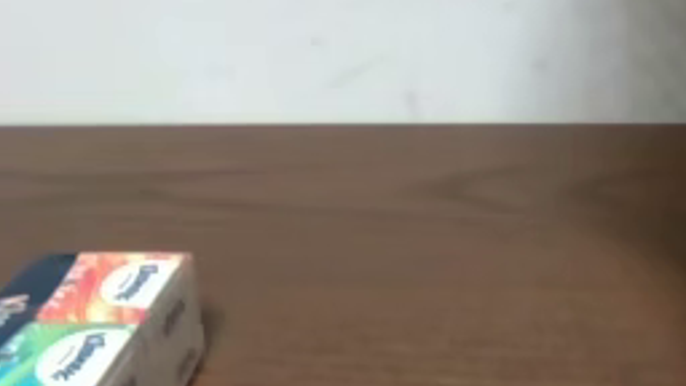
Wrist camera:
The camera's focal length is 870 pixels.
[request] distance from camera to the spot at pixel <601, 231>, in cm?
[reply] 47.3 cm
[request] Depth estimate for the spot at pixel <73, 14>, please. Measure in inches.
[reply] 25.2 in
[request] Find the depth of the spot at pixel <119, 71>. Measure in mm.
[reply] 655 mm
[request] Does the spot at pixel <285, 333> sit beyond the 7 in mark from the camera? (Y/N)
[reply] Y
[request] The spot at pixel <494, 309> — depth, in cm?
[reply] 41.7 cm
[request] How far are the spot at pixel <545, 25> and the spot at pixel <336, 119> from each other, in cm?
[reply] 16.2 cm
